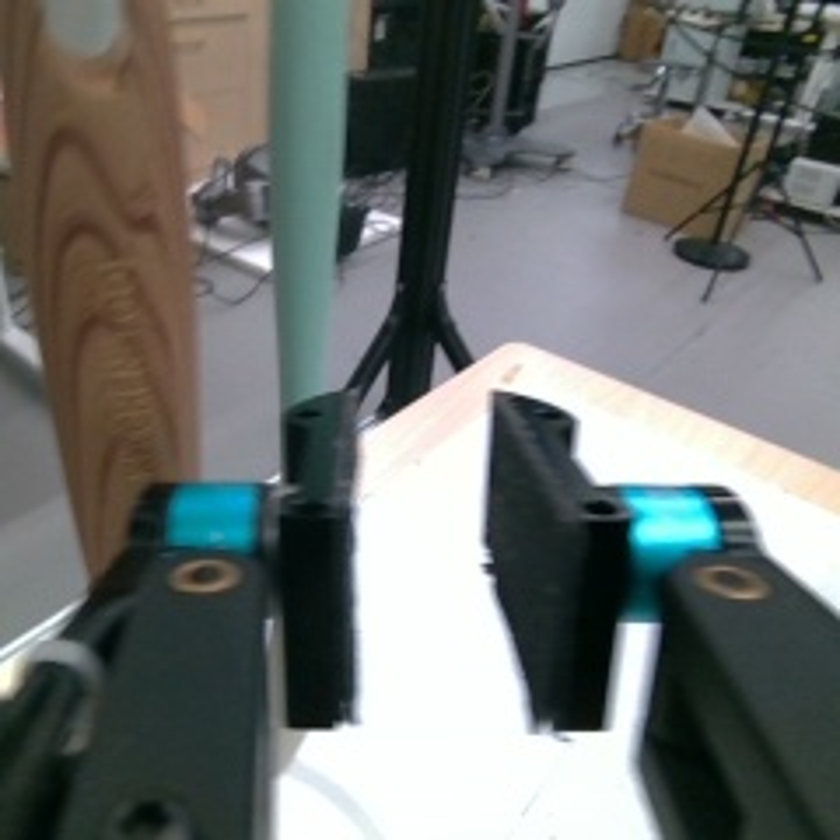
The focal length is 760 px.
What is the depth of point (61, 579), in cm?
135.4
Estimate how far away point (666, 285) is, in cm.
256.7
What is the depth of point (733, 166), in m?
2.739
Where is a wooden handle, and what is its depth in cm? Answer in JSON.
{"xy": [89, 106], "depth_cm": 9.2}
